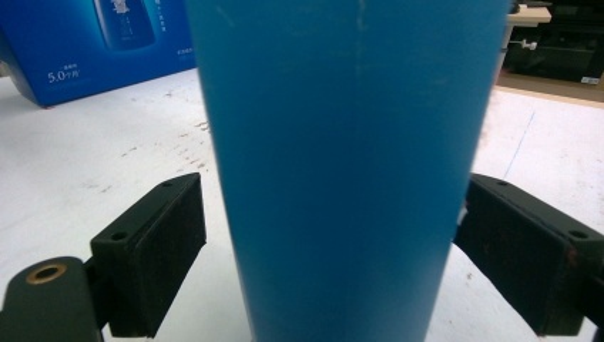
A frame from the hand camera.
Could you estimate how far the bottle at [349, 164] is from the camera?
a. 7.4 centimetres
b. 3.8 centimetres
b
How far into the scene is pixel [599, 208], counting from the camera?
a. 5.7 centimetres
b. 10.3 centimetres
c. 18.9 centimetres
c
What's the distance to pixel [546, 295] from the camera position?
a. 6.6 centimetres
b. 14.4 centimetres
a
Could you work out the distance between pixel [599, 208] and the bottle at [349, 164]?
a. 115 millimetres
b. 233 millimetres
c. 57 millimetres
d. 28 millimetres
b
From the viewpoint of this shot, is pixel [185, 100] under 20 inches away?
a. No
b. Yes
b
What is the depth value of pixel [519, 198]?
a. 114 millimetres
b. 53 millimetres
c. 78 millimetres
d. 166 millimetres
c
